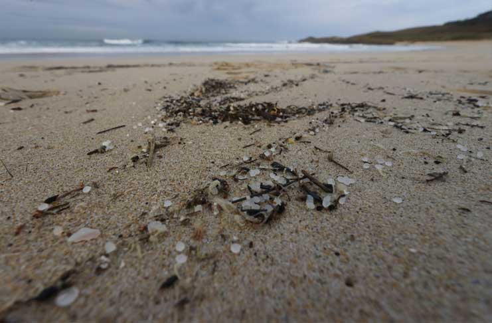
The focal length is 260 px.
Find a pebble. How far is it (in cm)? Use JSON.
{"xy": [84, 234], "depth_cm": 10.7}
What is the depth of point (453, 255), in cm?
9.6
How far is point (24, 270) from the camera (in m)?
0.093
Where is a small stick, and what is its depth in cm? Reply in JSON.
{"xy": [269, 189], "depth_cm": 13.3}
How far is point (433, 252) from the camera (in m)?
0.098
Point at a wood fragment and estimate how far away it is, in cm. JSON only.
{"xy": [317, 182], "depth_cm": 13.8}
